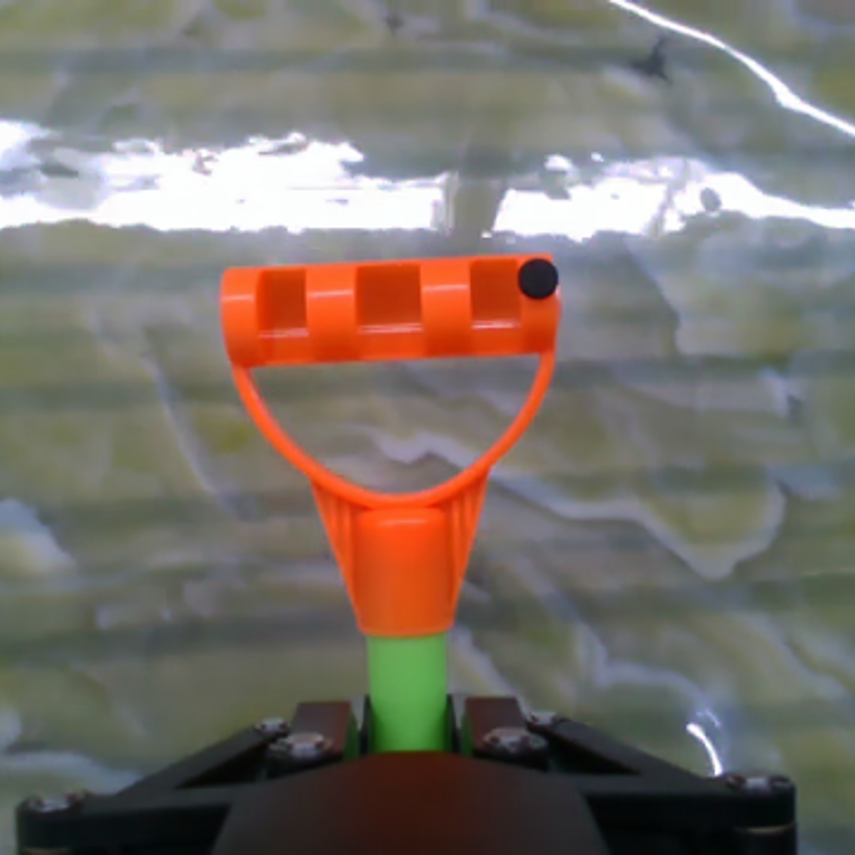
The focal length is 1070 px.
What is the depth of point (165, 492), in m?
0.34
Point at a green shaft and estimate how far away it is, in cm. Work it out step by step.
Location: (407, 661)
Edge pixels: (369, 692), (445, 692)
Apparent size = 445 - 369 = 76 px
Actual size: about 1.1 cm
Distance = focal length * actual size / apparent size = 1070 * 1.1 / 76 = 15.5 cm
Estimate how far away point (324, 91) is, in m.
0.38
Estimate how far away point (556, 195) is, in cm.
38.4
